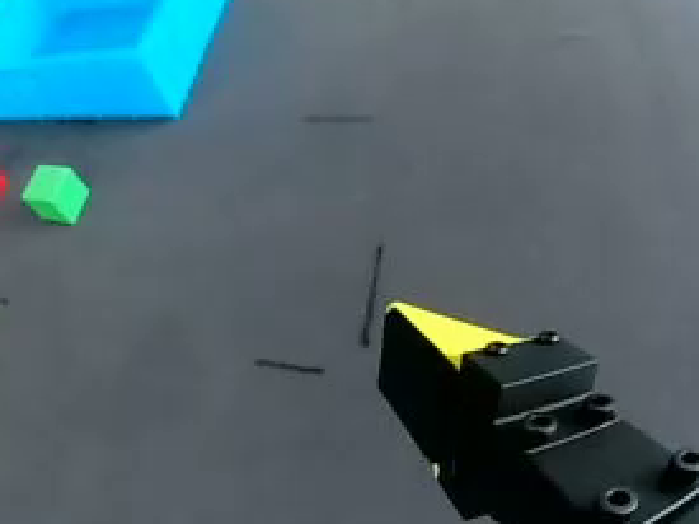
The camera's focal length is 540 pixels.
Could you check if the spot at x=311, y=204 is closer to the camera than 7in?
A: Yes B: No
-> B
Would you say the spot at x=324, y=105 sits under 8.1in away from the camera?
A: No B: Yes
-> A
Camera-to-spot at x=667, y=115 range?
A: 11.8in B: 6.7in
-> A
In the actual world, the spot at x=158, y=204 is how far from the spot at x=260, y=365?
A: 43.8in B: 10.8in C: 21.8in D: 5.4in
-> D
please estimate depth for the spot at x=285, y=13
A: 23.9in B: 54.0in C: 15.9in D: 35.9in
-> C
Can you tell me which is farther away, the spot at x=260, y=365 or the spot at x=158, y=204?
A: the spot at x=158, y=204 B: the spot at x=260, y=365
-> A
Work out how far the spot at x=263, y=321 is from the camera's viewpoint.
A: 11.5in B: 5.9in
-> A
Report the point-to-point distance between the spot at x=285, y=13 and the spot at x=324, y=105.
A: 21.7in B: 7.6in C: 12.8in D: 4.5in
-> D
